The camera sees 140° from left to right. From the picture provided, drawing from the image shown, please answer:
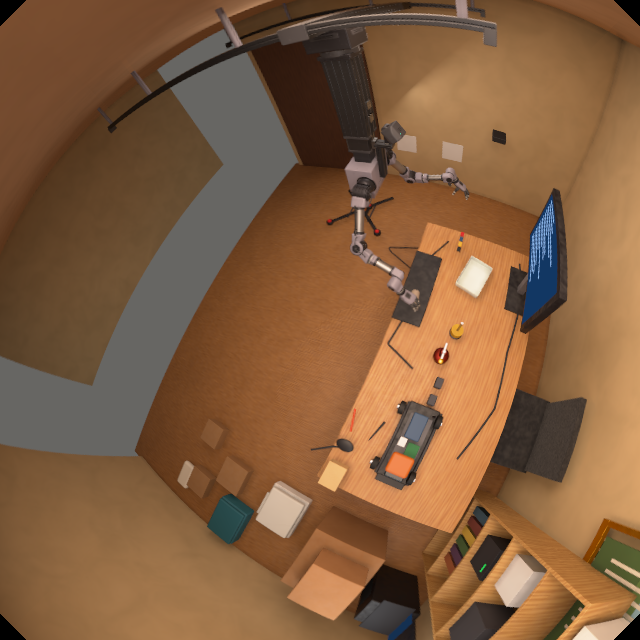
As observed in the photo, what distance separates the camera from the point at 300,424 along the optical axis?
2.465 meters

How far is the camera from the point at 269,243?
3.432 metres

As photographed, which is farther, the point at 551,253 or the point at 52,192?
the point at 52,192

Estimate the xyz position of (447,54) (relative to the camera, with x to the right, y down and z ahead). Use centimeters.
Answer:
(121.9, -253.9, 134.4)

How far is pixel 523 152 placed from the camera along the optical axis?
73.63 inches

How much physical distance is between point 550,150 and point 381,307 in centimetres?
274.1

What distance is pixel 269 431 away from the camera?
8.264ft

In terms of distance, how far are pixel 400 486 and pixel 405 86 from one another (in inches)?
144.48

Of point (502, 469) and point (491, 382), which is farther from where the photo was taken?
point (502, 469)

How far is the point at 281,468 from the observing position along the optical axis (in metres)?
2.343

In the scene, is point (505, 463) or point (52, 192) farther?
point (52, 192)

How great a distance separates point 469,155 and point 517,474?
3452 millimetres

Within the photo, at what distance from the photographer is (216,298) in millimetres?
3350

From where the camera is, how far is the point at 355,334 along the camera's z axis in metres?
2.648

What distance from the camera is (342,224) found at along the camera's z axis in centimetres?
320.9

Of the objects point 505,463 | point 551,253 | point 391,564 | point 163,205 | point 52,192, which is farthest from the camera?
point 163,205

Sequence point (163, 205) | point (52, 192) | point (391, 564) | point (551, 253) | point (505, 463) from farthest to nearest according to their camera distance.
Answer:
point (163, 205), point (52, 192), point (391, 564), point (505, 463), point (551, 253)

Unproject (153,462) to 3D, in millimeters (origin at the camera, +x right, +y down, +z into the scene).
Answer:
(-2307, 1974, 2735)

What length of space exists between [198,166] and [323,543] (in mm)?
6109

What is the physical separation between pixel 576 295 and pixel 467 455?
179.9cm

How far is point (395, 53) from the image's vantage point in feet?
5.190

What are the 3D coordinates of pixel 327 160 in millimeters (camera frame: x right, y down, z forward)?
(118, -2510, 3593)

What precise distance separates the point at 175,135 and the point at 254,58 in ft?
7.697
